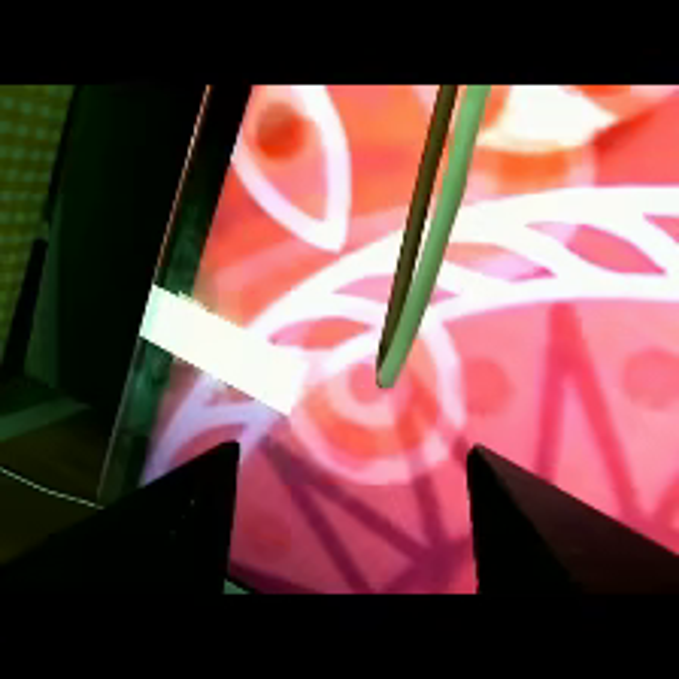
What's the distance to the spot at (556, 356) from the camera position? Approximately 266 millimetres.
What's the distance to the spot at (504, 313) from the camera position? Approximately 270 millimetres.
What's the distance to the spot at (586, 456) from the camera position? Approximately 268 millimetres.
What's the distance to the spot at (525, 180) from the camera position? Approximately 259 millimetres.
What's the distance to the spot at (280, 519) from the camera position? Approximately 326 millimetres.
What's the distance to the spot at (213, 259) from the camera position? Approximately 315 millimetres.
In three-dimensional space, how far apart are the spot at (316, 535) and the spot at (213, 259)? Approximately 129 millimetres.
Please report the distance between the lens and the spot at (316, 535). Approximately 320 millimetres.
